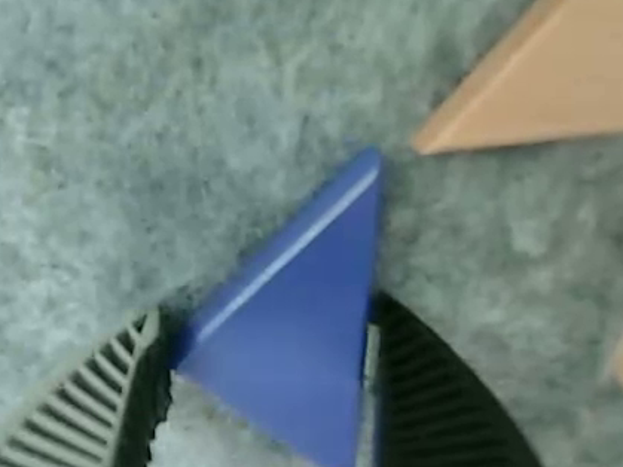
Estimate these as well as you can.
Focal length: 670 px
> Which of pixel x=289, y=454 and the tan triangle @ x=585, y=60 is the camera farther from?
pixel x=289, y=454
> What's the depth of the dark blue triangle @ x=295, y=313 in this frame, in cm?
11.0 cm
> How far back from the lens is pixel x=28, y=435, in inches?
3.4 in
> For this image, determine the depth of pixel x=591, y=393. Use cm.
13.2 cm
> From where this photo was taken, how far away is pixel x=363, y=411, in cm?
12.4 cm
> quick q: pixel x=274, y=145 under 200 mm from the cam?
yes
